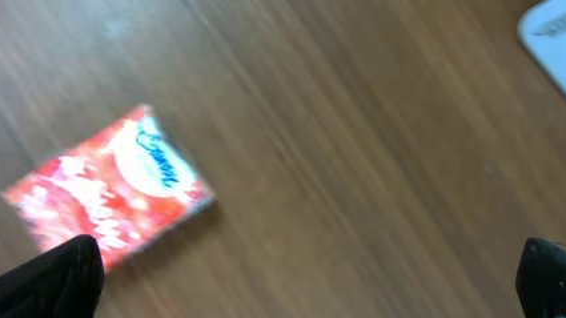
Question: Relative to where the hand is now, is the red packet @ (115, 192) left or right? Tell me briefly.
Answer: Pretty sure it's left.

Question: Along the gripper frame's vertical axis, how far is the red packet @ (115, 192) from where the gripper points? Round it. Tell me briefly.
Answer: Move 4 cm down.

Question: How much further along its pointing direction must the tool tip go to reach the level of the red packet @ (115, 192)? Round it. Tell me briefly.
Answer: Close to 7 cm.

